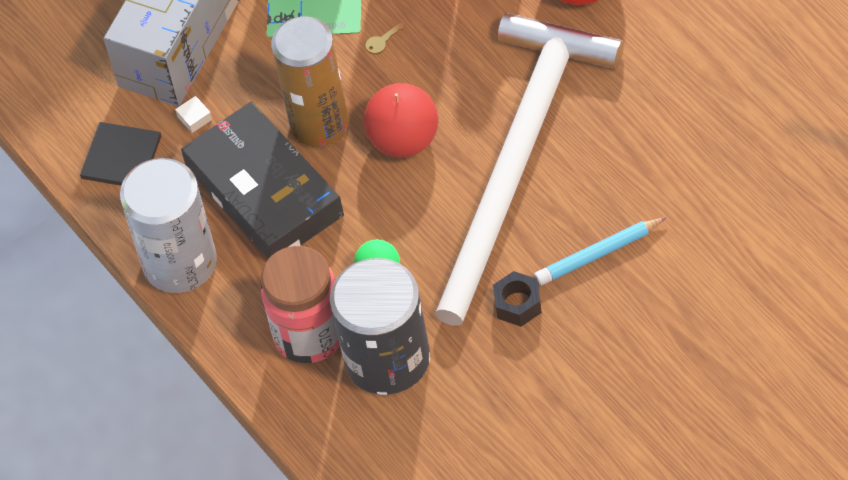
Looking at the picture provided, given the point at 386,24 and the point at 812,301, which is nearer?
the point at 812,301

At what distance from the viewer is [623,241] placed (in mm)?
3009

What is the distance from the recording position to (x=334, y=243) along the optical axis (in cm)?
304.9

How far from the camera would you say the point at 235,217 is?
305.6 centimetres

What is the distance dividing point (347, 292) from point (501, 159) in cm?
23.5

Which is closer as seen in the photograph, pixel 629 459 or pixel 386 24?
pixel 629 459

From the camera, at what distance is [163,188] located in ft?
9.676

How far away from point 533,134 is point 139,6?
0.371m

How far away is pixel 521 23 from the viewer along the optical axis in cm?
312.1

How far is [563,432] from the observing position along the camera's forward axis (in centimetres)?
292.8

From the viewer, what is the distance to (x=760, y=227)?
3.015 m

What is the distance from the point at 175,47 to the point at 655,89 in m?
0.428

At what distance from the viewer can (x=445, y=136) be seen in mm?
3097

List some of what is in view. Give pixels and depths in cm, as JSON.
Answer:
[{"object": "can", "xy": [380, 326], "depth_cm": 287.1}, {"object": "tile", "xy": [118, 152], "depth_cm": 311.3}]

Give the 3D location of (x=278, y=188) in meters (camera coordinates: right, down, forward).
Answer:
(-0.127, -0.045, 3.045)

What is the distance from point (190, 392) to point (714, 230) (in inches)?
34.50

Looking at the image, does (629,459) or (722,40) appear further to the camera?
(722,40)

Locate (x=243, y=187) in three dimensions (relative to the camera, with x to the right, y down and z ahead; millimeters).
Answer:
(-158, -46, 3050)
